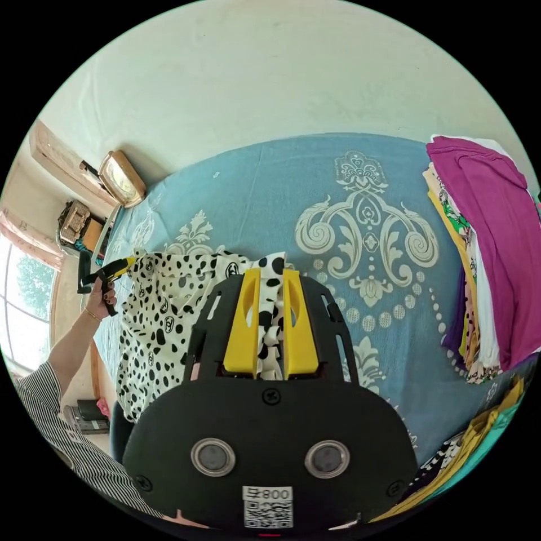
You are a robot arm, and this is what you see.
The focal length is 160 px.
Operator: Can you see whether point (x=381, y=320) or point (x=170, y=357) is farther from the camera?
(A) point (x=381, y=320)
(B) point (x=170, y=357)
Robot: B
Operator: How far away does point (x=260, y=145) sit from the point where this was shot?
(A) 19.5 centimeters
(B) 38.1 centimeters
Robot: B
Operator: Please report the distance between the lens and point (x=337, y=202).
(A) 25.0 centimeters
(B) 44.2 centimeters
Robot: A
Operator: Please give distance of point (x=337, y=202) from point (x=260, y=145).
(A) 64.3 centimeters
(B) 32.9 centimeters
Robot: B
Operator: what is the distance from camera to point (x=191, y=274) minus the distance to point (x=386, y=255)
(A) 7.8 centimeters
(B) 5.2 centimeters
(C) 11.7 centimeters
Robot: C
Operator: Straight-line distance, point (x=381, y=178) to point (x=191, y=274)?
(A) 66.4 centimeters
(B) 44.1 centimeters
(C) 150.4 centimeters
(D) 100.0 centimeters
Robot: B
